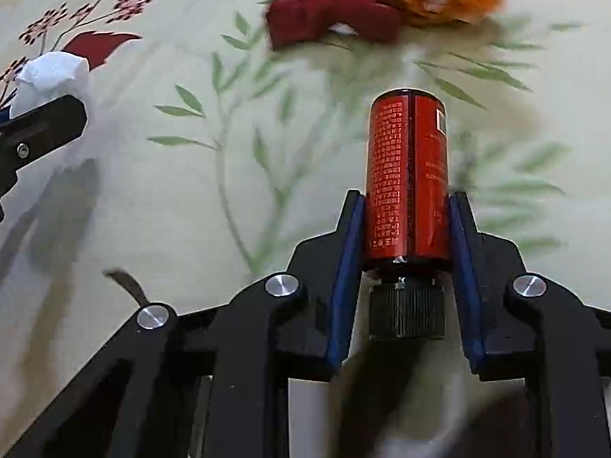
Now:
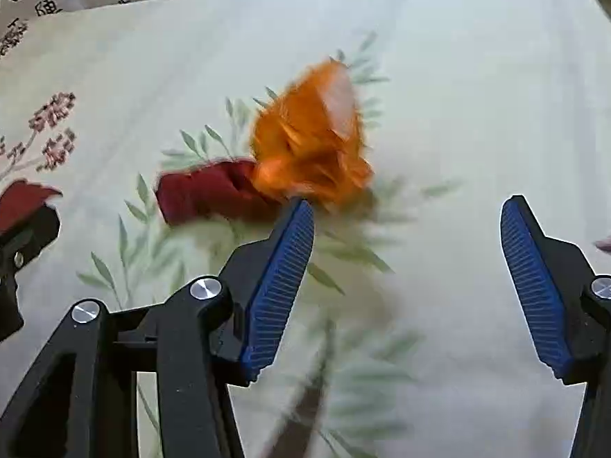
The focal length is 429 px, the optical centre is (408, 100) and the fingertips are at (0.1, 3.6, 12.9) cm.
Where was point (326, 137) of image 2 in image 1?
out of view
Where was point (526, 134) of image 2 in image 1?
out of view
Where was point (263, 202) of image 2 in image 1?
[397, 14]
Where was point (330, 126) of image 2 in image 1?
out of view
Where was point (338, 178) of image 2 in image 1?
out of view
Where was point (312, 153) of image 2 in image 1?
out of view
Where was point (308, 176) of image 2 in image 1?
out of view
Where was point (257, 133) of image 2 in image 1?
out of view
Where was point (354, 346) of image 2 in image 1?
[496, 157]
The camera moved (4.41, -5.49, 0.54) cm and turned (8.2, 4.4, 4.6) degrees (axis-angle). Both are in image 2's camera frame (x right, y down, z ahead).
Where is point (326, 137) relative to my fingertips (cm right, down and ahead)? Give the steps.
Same point in image 1: out of view, so can't triangulate
Depth by eye ≈ 16.6 cm
Right of the camera = (x - centre x) * depth / focal length = (326 - 408) * 16.6 / 429 = -3.2 cm
Down from the camera = (y - centre y) * depth / focal length = (137 - 100) * 16.6 / 429 = 1.4 cm
Offset = (right, down, depth) - fingertips = (-3.2, 1.4, 16.6) - (0.1, 3.6, 12.9) = (-3.3, -2.2, 3.7) cm
Between the fingers? no
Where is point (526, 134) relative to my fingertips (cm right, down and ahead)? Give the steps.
Same point in image 1: out of view, so can't triangulate
Depth by eye ≈ 22.2 cm
Right of the camera ≈ 6.3 cm
Down from the camera ≈ 1.8 cm
Offset = (right, down, depth) - fingertips = (6.3, 1.8, 22.2) - (0.1, 3.6, 12.9) = (6.2, -1.8, 9.3) cm
Between the fingers? no
